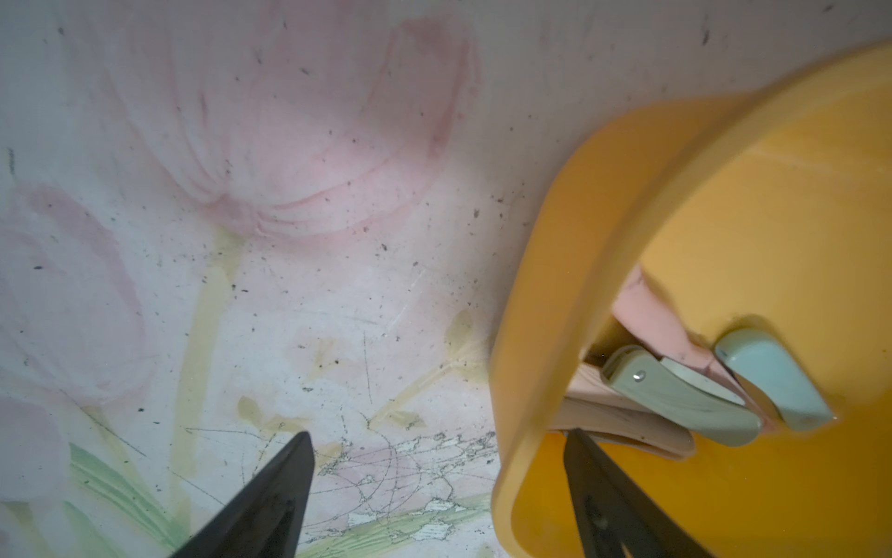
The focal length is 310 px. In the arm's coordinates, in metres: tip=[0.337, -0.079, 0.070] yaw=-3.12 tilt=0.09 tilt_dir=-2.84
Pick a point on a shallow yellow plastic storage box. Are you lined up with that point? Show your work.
Shallow yellow plastic storage box: at (738, 190)
Where the gripper would land: (432, 336)
Gap right in the picture ~ 0.119 m
Gap up in the picture ~ 0.061 m
Picture right, in the arm's axes = (cos(yaw), sin(yaw)) = (cos(-3.12), sin(-3.12)) = (-1.000, -0.022)
Picture up, in the arm's axes = (-sin(yaw), cos(yaw)) = (0.022, -1.000)
Move = gap right * picture right + gap up * picture up = 0.119 * (-1.000, -0.022) + 0.061 * (0.022, -1.000) = (-0.118, -0.064) m
Target = tip + move = (0.337, -0.079) + (-0.118, -0.064) = (0.219, -0.143) m
Distance to move = sqrt((-0.118)**2 + (-0.064)**2) = 0.134 m
Lined up (within 0.02 m)? 0.134 >= 0.02, so no
